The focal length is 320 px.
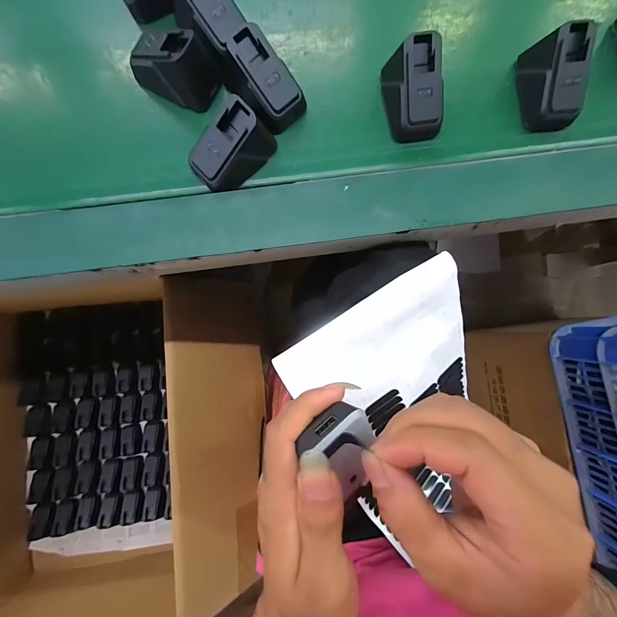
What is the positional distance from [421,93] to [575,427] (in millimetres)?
629

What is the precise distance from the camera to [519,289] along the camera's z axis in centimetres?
101.0

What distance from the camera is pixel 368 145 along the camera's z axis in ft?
0.908

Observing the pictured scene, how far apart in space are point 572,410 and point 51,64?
227.5 cm

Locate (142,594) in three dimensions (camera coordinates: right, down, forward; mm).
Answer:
(-437, 752, 829)

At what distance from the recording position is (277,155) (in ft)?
0.897

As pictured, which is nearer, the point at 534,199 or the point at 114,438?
the point at 534,199

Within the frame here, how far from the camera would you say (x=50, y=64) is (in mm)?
1442

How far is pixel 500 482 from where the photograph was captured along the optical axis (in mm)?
121

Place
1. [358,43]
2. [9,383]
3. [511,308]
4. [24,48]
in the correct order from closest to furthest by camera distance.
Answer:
1. [358,43]
2. [9,383]
3. [511,308]
4. [24,48]

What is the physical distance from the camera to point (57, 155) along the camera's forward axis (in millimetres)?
1670

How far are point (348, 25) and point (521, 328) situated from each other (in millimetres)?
729

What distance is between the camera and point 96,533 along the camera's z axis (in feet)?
2.230

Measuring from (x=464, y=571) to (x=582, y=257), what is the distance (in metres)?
1.145

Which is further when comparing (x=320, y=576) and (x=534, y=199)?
(x=534, y=199)

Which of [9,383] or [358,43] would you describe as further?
[9,383]

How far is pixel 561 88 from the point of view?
253 mm

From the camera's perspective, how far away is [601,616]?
16.9cm

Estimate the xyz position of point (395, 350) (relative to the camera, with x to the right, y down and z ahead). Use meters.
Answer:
(0.073, 0.036, 0.266)

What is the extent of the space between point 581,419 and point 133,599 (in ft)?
3.662

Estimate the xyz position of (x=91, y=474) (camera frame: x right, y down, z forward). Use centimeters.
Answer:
(-47.1, 36.1, 68.5)

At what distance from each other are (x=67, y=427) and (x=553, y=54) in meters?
0.972

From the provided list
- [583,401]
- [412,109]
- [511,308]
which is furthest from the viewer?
[511,308]
